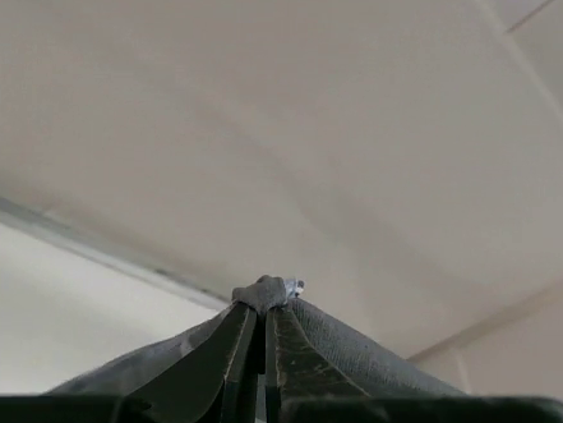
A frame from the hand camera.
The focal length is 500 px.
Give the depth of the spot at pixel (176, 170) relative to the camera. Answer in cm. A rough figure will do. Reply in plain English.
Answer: Measured from the camera, the spot at pixel (176, 170) is 64 cm away.
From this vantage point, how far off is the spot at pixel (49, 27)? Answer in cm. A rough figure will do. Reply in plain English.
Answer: The range from the camera to the spot at pixel (49, 27) is 50 cm.
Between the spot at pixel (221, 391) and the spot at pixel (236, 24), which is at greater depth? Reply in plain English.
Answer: Comparing the spot at pixel (236, 24) and the spot at pixel (221, 391), the more distant object is the spot at pixel (236, 24).
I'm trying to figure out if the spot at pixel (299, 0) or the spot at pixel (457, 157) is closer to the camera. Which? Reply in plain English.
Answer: The nearer to the camera, of the spot at pixel (299, 0) and the spot at pixel (457, 157), is the spot at pixel (299, 0).
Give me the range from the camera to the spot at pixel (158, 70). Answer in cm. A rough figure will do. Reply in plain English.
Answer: The scene depth at the spot at pixel (158, 70) is 54 cm.
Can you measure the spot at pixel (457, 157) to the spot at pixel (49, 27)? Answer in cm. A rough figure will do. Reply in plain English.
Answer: The actual distance between the spot at pixel (457, 157) and the spot at pixel (49, 27) is close to 50 cm.
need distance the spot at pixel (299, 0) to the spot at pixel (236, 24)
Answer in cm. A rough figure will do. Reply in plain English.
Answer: The real-world distance between the spot at pixel (299, 0) and the spot at pixel (236, 24) is approximately 7 cm.
